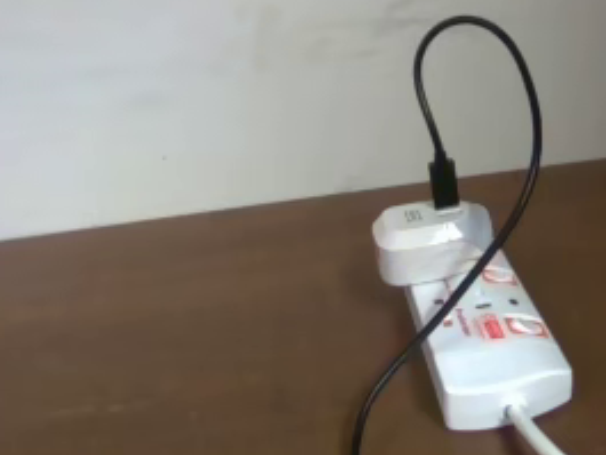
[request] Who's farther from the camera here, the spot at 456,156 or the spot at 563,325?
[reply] The spot at 456,156
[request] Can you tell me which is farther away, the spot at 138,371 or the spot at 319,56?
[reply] The spot at 319,56
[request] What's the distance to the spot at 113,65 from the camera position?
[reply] 57.9 centimeters
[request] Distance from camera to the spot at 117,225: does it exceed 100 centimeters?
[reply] No
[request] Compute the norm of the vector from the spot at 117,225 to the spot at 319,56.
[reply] 21.6 centimeters
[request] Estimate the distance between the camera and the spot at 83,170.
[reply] 61.3 centimeters
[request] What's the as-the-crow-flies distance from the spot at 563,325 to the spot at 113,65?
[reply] 37.9 centimeters
